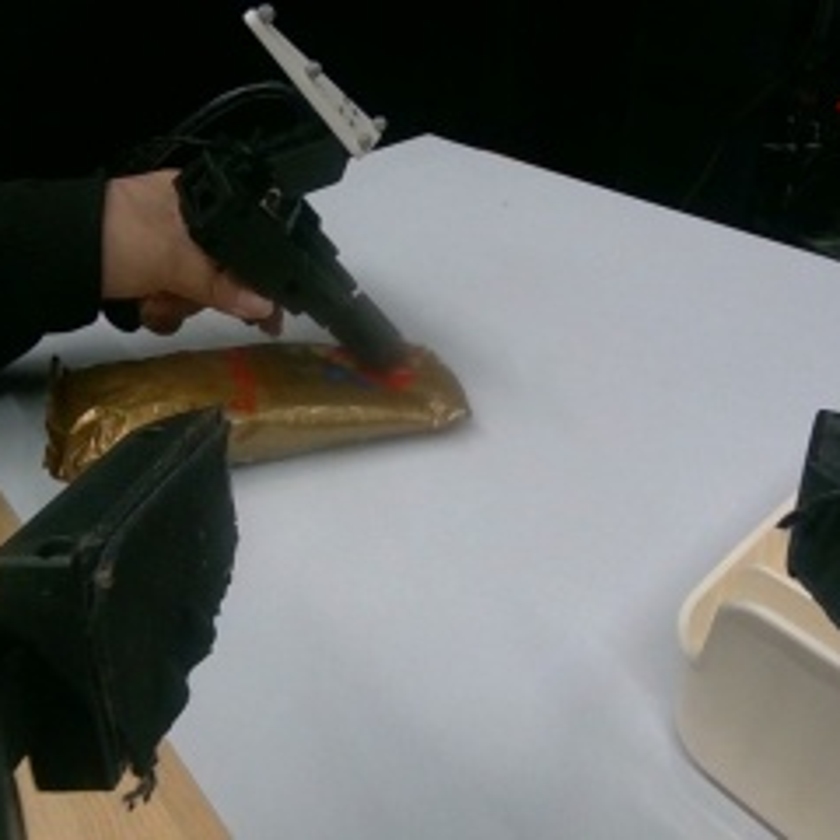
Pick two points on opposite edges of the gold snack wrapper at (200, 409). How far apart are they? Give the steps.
Actual span ≈ 19.6 cm
Edge pixels: (46, 423), (461, 386)
Span in pixels = sqrt((461 - 46)^2 + (423 - 386)^2) = 417 px
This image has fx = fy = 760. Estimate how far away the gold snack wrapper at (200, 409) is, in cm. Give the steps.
Depth = focal length * actual span / span in pixels = 760 * 19.6 / 417 = 35.7 cm
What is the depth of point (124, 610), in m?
0.07
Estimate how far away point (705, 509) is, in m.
0.33
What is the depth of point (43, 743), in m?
0.07
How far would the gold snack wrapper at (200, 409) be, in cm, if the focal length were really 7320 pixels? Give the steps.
Depth = focal length * actual span / span in pixels = 7320 * 19.6 / 417 = 344.1 cm
